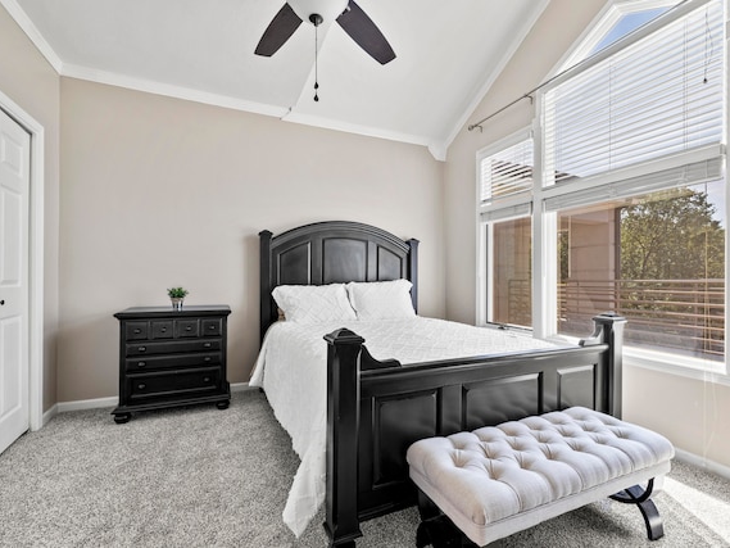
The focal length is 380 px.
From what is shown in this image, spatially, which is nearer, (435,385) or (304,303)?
(435,385)

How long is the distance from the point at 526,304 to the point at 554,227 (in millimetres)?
784

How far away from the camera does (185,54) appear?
3.30 meters

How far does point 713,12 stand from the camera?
84.8 inches

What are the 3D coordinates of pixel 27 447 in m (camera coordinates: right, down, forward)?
(-2.23, 1.15, 2.62)

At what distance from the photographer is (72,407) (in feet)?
10.9

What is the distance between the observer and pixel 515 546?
5.13ft

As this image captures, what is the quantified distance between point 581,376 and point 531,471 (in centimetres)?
99

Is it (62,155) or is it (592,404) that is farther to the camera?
(62,155)

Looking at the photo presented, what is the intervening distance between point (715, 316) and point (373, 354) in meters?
2.08

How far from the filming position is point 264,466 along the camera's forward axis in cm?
230

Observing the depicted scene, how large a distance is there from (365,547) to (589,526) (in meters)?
1.02

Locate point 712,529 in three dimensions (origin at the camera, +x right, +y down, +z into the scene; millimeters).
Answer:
(1566, 1148, 1630)

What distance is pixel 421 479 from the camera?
5.09ft

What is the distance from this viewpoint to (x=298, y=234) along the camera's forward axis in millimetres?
3945

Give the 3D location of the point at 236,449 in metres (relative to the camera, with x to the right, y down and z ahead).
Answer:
(-0.84, 1.16, 2.54)

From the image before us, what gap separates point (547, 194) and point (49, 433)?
4.31 m

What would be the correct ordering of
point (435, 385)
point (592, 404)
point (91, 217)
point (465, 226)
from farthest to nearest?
point (465, 226)
point (91, 217)
point (592, 404)
point (435, 385)

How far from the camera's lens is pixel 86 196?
3.36m

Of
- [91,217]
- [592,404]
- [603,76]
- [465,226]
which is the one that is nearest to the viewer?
[592,404]

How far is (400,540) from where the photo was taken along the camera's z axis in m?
1.64

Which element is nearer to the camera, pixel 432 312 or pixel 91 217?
pixel 91 217

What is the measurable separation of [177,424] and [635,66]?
428 cm
